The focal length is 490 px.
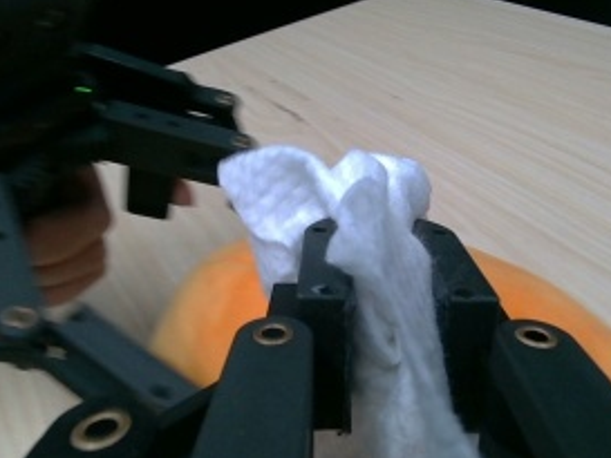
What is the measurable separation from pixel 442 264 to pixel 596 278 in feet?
0.673

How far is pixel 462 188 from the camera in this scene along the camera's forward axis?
0.310 m

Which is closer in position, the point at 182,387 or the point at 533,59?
the point at 182,387

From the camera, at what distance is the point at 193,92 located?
179 mm

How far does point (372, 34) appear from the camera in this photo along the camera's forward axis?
526mm

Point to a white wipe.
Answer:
(345, 193)

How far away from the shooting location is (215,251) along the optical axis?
0.970ft

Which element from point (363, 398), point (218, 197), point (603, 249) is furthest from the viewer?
point (218, 197)

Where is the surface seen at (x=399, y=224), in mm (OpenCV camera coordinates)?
(18, -1, 90)

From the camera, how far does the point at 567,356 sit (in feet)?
0.203

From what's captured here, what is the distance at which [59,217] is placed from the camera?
175 millimetres

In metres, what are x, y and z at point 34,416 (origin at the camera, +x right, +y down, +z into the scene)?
(-0.122, 0.085, 0.225)

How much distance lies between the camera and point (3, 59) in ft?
0.451

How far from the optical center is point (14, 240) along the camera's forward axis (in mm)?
125

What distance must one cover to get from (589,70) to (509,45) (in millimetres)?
84

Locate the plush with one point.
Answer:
[211, 311]

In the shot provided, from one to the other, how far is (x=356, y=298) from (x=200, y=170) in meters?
0.103

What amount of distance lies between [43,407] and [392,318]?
212mm

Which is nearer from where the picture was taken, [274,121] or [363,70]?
[274,121]
